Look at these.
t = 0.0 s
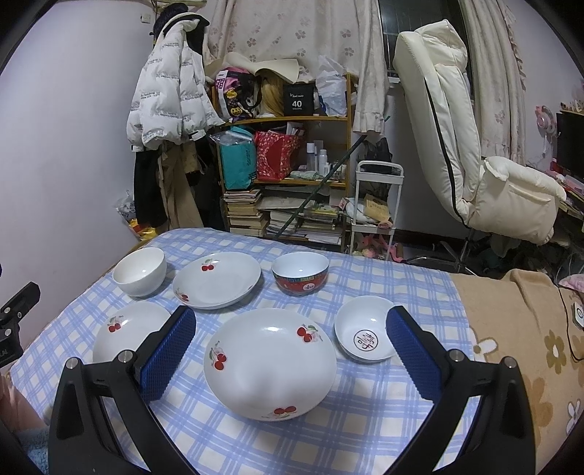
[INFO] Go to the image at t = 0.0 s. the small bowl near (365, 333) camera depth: 33 cm.
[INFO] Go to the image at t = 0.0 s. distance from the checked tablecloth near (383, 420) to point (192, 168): 130 cm.
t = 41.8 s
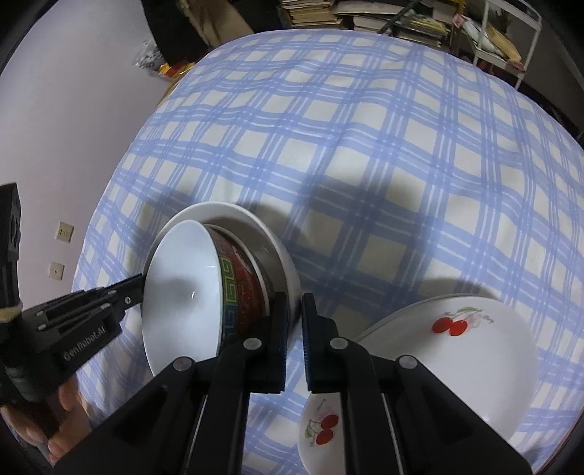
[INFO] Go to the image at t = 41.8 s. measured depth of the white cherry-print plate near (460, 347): 11 cm.
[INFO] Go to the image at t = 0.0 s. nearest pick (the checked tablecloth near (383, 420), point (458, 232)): The checked tablecloth near (383, 420).
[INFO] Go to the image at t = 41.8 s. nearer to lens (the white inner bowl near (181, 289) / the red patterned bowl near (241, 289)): The red patterned bowl.
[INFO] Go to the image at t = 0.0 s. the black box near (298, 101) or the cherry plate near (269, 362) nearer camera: The cherry plate.
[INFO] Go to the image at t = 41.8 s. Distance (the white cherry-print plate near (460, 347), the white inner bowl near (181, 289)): 21 cm.
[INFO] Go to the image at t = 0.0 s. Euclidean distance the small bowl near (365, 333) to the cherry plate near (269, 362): 16 cm.
